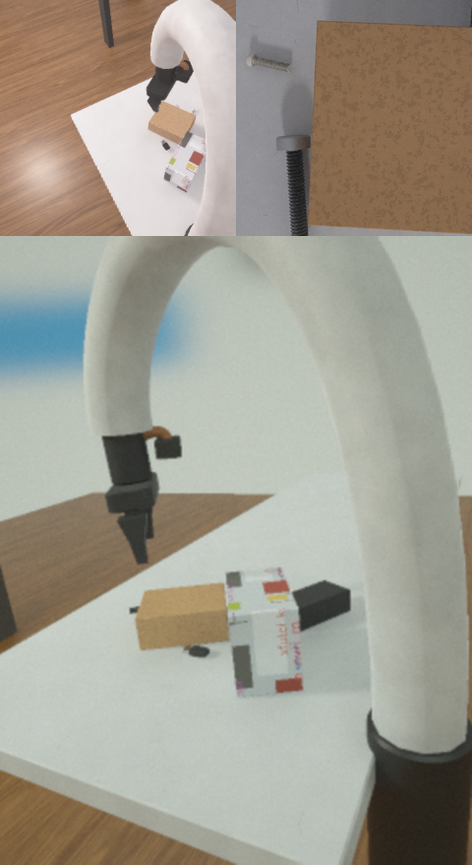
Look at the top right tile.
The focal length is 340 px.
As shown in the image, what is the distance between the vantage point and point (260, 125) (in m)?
0.24

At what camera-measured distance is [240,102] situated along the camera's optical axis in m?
0.24

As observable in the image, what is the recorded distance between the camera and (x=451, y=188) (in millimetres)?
188

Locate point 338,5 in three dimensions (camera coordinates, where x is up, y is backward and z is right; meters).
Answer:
(0.079, -0.238, -0.011)

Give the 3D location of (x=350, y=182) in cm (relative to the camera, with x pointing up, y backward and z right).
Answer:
(-3.7, -19.3, -0.2)

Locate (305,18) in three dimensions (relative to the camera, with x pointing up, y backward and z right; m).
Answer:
(0.071, -0.240, -0.034)

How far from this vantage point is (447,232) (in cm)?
18.9

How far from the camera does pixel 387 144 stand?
0.19 m

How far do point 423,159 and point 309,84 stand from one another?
0.10m

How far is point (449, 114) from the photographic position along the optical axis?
0.19m

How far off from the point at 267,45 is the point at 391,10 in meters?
0.09

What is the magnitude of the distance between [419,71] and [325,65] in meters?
0.05

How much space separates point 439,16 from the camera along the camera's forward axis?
0.764 feet

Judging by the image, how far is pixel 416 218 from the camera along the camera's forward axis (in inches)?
7.48

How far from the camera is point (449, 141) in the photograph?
0.19 metres
